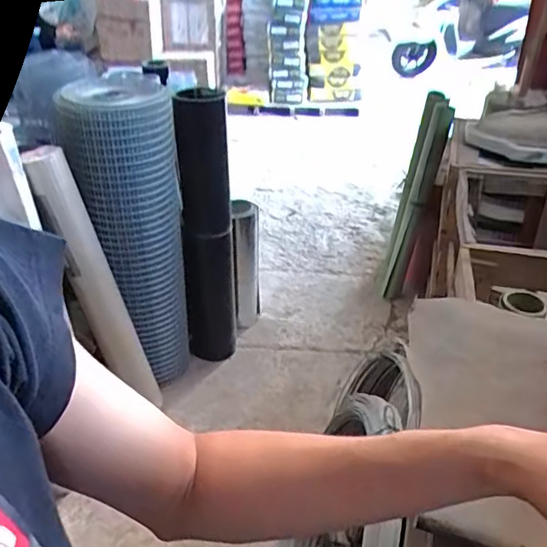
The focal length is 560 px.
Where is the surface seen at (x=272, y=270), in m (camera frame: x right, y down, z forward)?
(-0.006, -0.014, 2.925)

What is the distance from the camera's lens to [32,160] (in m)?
1.528

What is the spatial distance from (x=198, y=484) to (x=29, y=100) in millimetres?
2037

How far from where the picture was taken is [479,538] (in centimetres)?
46.0

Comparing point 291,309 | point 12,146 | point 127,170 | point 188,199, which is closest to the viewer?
point 12,146

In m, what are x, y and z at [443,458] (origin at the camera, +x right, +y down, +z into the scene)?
(0.095, 0.104, 0.313)

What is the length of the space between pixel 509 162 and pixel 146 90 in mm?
1176

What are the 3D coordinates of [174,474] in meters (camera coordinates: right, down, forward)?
(-0.066, 0.134, 0.371)

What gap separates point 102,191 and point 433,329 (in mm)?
1196

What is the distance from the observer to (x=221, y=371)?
2231mm

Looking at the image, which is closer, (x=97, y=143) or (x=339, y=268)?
(x=97, y=143)

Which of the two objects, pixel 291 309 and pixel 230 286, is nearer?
pixel 230 286

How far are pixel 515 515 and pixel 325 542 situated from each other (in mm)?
1174

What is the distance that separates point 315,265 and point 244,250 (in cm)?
85.8

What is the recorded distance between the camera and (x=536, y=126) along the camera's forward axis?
165.9 cm

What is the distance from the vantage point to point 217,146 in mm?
1884

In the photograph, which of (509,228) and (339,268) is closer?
(509,228)

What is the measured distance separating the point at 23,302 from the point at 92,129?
140.8 cm

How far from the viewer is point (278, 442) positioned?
377 mm

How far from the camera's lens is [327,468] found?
1.163 ft

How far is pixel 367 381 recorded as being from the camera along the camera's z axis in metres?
1.593

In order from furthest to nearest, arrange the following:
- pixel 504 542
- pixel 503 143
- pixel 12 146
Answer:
pixel 503 143 > pixel 12 146 > pixel 504 542

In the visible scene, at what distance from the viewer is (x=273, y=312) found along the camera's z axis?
2560 mm
